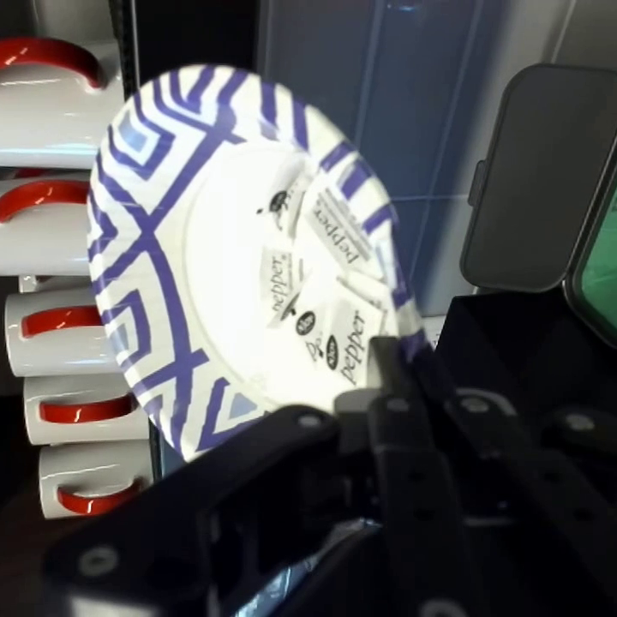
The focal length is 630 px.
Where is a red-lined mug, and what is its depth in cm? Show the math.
Pixel: (32, 88)
Opposite edges: (29, 166), (33, 38)
Apparent size = √((33 - 29)² + (166 - 38)²) = 128 px
Physical size ≈ 8.3 cm
Distance = focal length · physical size / apparent size = 630 · 8.3 / 128 = 40.9 cm
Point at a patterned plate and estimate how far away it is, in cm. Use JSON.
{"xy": [211, 135], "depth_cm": 18.9}
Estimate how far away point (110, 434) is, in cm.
61.3
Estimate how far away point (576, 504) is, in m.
0.09
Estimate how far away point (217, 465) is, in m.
0.11
